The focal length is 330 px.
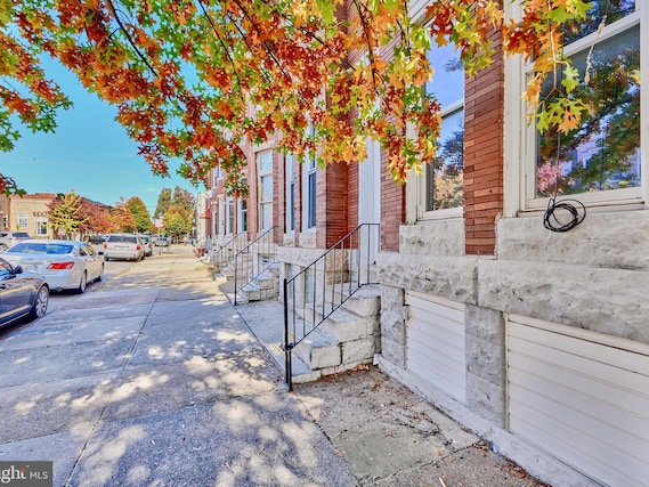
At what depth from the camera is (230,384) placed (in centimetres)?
397

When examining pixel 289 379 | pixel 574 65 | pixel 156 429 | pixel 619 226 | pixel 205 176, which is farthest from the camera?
pixel 205 176

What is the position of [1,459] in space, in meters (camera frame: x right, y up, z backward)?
(-2.61, -1.75, -2.76)

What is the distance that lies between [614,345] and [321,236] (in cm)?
469

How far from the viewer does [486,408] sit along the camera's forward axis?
2.90m

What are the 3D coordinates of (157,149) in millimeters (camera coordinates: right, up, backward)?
(-2325, 1312, -4685)

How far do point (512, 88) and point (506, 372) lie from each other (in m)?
2.51

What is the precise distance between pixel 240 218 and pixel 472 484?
13.3m

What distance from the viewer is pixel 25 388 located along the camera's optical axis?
3938mm

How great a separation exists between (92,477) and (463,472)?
2814 millimetres

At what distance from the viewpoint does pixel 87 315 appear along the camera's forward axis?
7.23 m

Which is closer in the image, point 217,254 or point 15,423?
point 15,423

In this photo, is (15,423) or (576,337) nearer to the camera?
(576,337)

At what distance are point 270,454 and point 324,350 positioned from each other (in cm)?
151

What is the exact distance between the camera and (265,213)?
11369 millimetres

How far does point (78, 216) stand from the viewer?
29975mm

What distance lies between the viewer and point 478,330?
2.97 m

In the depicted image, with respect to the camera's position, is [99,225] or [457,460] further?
[99,225]

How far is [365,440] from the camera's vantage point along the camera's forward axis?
2.90 m

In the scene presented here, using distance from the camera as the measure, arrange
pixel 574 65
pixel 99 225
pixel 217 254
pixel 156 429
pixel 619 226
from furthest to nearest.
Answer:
pixel 99 225
pixel 217 254
pixel 156 429
pixel 574 65
pixel 619 226

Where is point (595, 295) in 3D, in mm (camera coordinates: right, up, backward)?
(1836, -354, -2122)

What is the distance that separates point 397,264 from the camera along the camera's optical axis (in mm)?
4068

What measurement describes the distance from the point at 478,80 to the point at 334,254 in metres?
3.47
